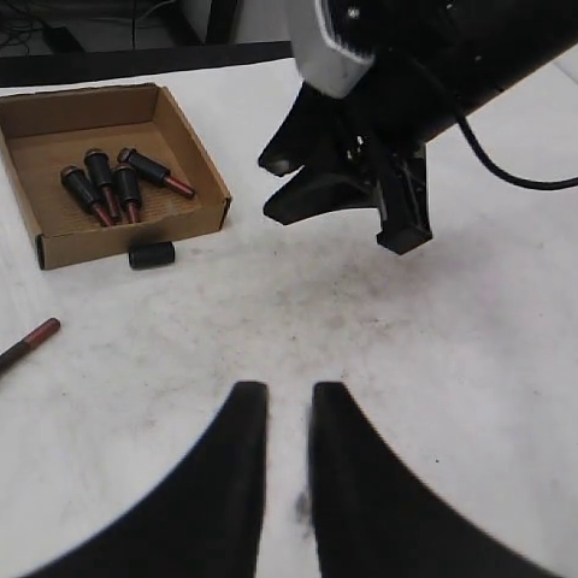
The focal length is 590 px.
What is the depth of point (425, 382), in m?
0.47
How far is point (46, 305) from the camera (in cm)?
42.9
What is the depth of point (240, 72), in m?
0.67
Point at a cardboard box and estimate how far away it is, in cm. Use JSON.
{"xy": [46, 131], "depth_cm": 52.9}
